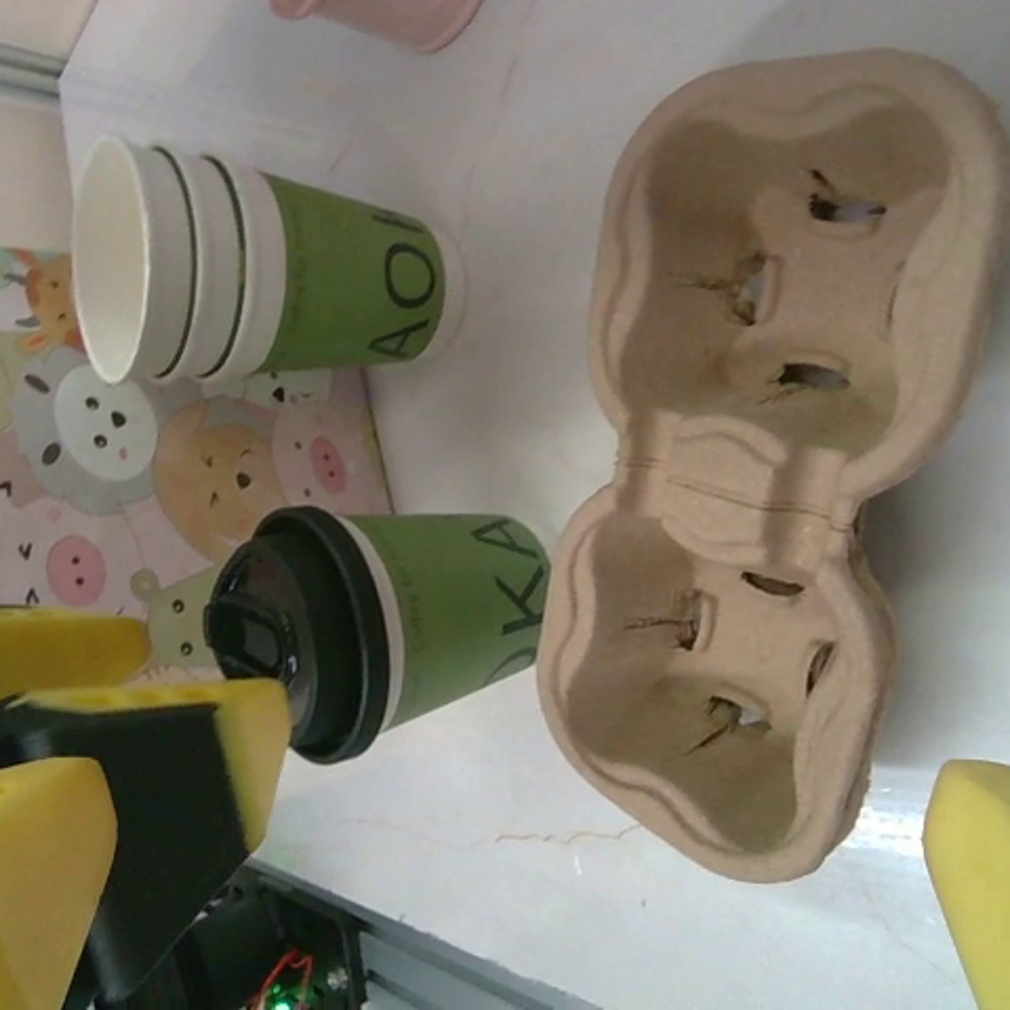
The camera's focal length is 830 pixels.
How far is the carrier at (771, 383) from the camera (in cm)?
21.4
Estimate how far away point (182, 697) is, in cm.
18.0
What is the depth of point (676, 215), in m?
0.234
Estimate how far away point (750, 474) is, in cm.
21.2
